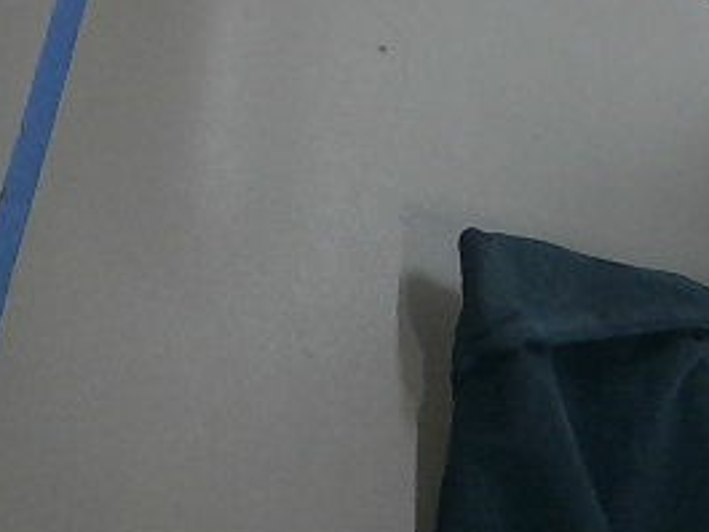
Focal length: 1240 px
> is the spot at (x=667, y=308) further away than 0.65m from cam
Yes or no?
no
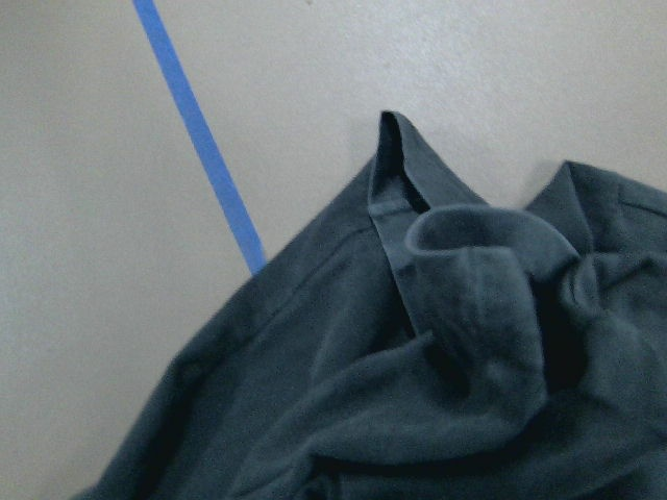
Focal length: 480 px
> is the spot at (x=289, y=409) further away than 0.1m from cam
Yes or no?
yes
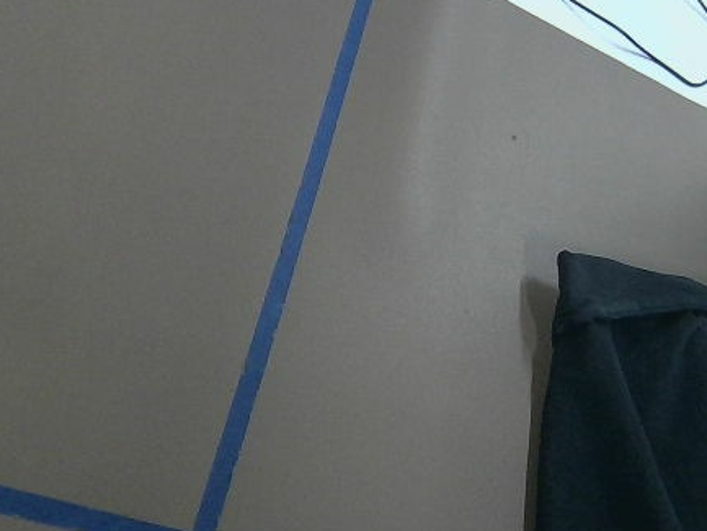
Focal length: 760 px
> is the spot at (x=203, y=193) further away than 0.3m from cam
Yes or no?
yes
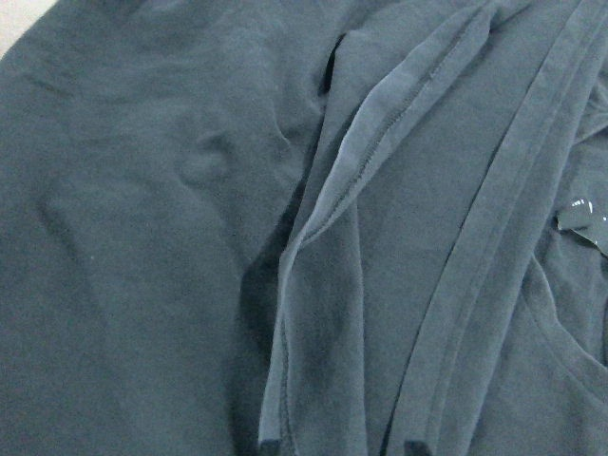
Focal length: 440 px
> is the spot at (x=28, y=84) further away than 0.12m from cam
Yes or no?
yes
